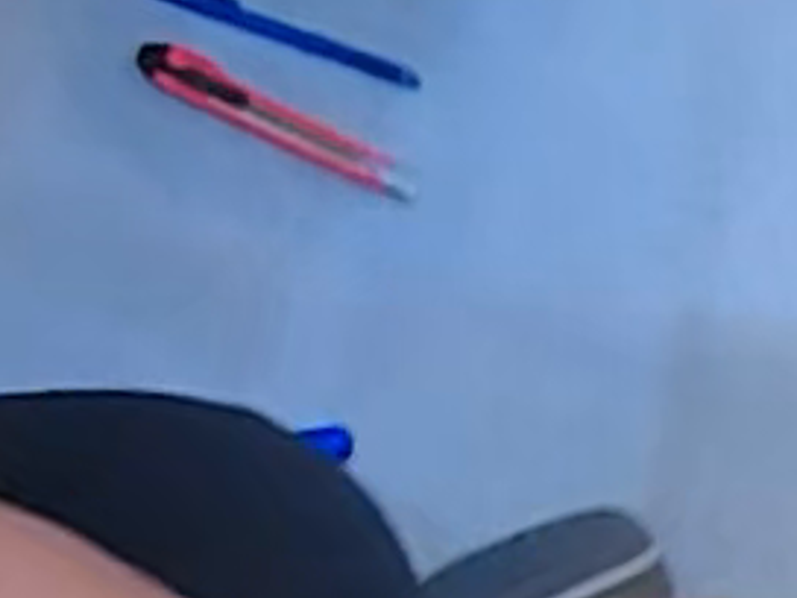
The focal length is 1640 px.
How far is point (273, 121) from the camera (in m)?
0.726
